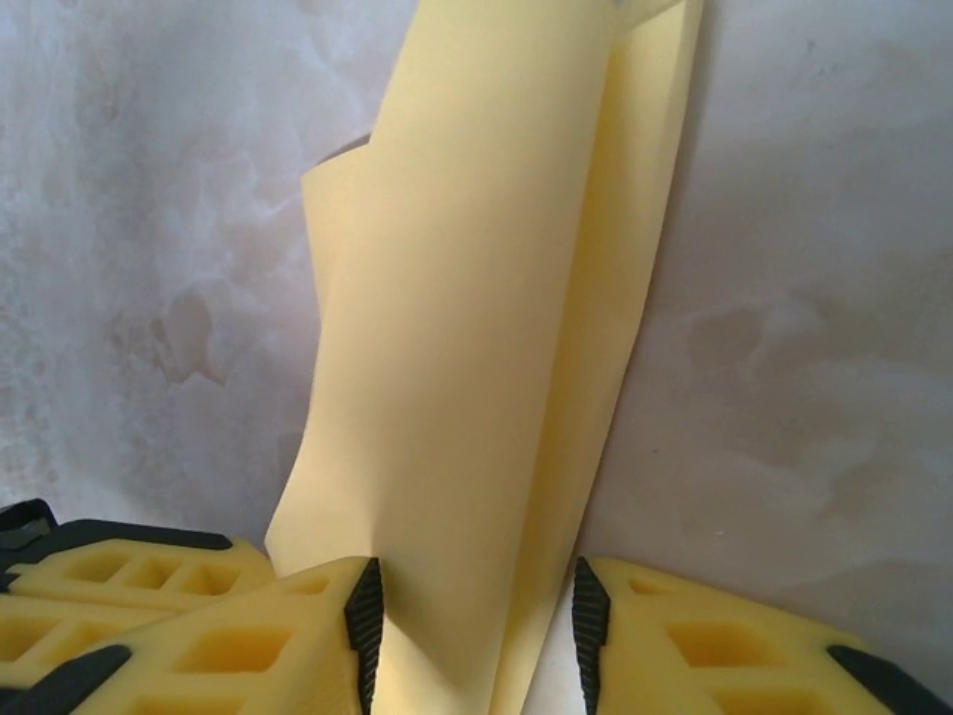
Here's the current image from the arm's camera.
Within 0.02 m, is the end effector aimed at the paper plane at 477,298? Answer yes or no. no
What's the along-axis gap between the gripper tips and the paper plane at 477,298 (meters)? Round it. 0.02 m
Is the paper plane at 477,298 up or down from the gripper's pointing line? up
